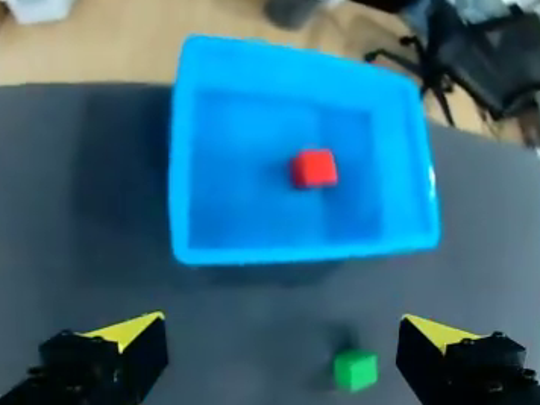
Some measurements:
[request] Would the box seen at x=200, y=196 fit inside a box that only just holds the red cube seen at x=313, y=169?
[reply] no
[request] To protect a centred gripper from the green cube seen at x=355, y=367, on which side should a bumper pad go, right or left?
[reply] right
[request] When carrying the red cube seen at x=313, y=169 past obstacles, does the arm need less clearance than with the box seen at x=200, y=196?
[reply] yes
[request] Should a centred tool travel away from or towards the left side of the frame to grab the green cube seen at x=355, y=367?
[reply] away from
